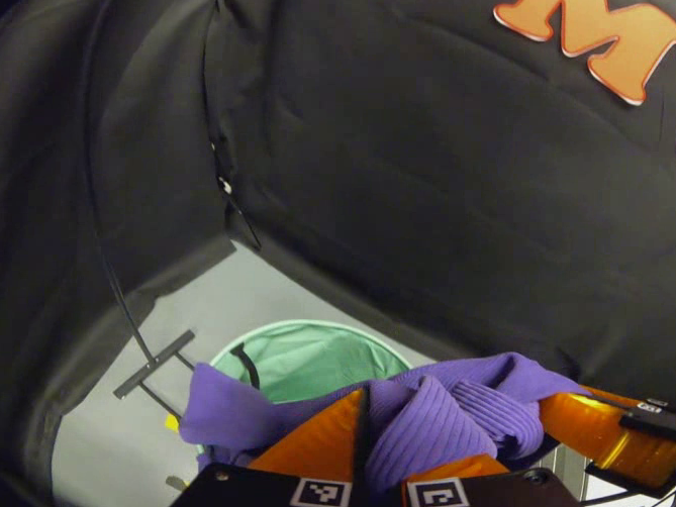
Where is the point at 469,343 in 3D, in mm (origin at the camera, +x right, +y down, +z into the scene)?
(345, 279, 781)

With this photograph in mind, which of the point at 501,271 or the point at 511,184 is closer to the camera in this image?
the point at 511,184

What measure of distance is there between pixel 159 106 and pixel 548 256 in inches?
36.62

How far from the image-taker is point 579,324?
58.9 centimetres

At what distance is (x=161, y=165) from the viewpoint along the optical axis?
25.32 inches

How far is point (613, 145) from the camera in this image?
1.304 ft

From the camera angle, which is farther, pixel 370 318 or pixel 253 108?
pixel 370 318

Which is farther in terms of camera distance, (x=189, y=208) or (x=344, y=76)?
(x=189, y=208)

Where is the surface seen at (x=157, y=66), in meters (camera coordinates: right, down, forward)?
(-0.404, -0.440, 0.492)

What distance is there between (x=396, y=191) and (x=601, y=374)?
74.2 centimetres

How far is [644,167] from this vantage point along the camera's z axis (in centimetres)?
38.3

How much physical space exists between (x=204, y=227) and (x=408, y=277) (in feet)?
1.820

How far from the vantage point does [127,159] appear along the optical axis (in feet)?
1.867

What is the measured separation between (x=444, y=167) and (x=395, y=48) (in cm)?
27.5

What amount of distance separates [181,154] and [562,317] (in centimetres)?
100.6

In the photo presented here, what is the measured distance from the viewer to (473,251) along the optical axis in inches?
26.17

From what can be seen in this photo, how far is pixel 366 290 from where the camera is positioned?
865 millimetres

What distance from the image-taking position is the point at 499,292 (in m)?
0.691

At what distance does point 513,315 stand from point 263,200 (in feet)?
2.373

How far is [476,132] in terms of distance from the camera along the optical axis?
502 mm

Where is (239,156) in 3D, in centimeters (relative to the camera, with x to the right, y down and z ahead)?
(-25.6, -27.8, 76.4)
